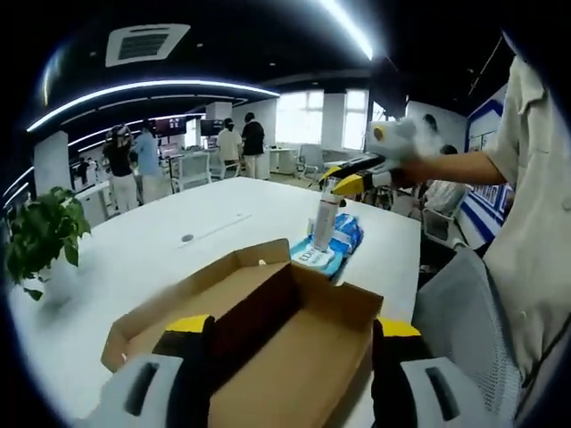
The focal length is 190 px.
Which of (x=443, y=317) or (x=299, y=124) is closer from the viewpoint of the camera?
(x=443, y=317)

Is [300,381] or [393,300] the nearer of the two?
[300,381]

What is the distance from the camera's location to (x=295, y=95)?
4305 mm

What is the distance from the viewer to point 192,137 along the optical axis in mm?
4993

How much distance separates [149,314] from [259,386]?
21.5 cm

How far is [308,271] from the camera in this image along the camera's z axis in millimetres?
278

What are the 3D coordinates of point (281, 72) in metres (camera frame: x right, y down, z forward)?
(-0.314, -3.861, 3.304)

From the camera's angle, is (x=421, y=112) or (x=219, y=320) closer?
(x=219, y=320)

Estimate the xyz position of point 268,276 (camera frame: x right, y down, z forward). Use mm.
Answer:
(-38, 63, 262)

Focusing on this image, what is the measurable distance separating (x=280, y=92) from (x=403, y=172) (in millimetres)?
5790

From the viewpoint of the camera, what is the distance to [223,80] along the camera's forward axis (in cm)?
309.4

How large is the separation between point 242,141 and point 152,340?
3.569 metres

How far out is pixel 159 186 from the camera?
225.6 centimetres

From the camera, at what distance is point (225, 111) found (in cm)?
476.7

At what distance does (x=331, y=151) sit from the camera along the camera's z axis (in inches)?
167.44

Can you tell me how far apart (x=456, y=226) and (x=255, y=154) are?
331.6 cm

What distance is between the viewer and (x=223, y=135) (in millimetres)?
2782
